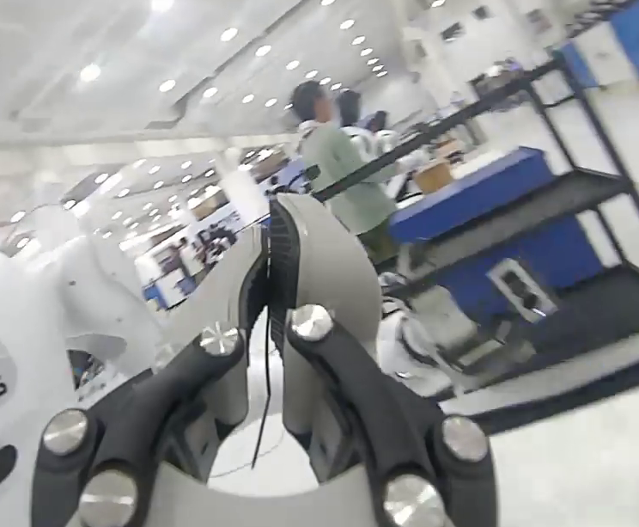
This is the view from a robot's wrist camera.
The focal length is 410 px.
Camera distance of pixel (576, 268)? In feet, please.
5.2 ft
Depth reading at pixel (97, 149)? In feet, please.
18.0 ft
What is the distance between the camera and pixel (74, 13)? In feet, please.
11.0 ft
